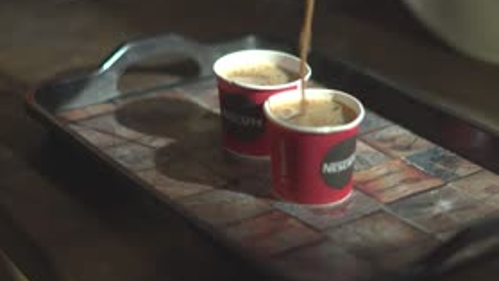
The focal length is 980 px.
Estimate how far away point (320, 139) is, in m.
0.728
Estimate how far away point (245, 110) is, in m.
0.813
